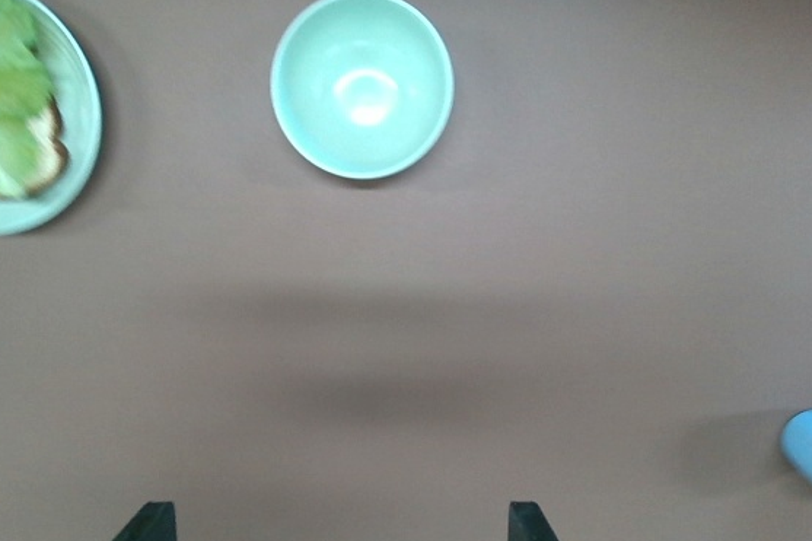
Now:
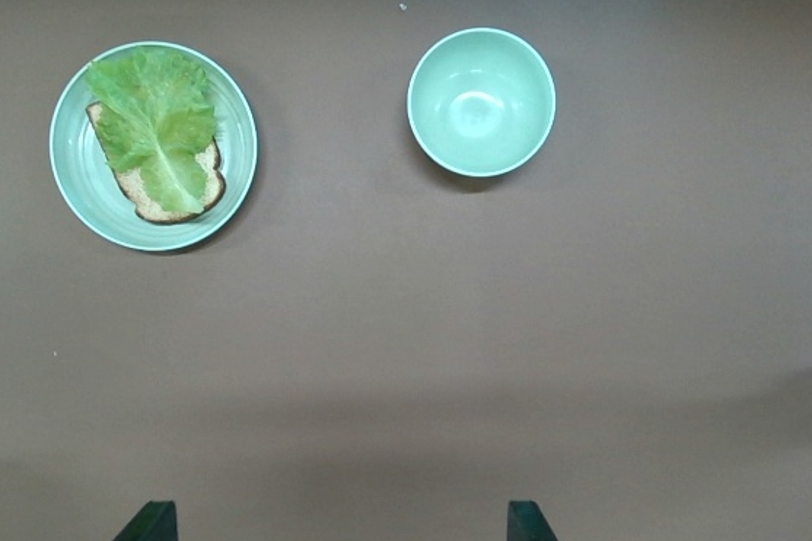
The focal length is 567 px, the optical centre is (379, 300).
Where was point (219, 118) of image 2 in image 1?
[59, 76]
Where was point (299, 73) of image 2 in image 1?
[159, 28]
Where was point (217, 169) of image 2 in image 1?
[57, 139]
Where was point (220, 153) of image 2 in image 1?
[62, 119]
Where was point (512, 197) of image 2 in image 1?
[405, 197]
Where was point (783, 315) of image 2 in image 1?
[701, 353]
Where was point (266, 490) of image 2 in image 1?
[115, 499]
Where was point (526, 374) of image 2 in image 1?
[407, 397]
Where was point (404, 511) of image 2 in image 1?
[265, 530]
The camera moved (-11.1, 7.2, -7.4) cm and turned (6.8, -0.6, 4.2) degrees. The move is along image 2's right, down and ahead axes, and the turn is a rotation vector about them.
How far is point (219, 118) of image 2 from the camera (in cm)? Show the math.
Same point in image 1: (59, 76)
Lens distortion: small
With the camera's turn undone = (59, 76) rotated by (-6.8, 0.6, -4.2) degrees = (66, 174)
Shift in x = 66 - 219 = -153 px
Pixels from centre = 66 - 379 = -313 px
Depth = (focal length * move right - pixels from centre * move ahead) / shift = (567 * (-11.1) - (-313) * (-7.4)) / (-153) = (-6293.7 - 2316.2) / (-153) = -8609.9 / (-153) = 56.3 cm
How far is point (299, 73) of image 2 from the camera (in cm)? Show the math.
Same point in image 1: (159, 28)
Lens distortion: small
With the camera's turn undone = (159, 28) rotated by (-6.8, 0.6, -4.2) degrees = (160, 123)
Shift in x = 160 - 299 = -139 px
Pixels from centre = 160 - 379 = -219 px
Depth = (focal length * move right - pixels from centre * move ahead) / shift = (567 * (-11.1) - (-219) * (-7.4)) / (-139) = (-6293.7 - 1620.6) / (-139) = -7914.3 / (-139) = 56.9 cm
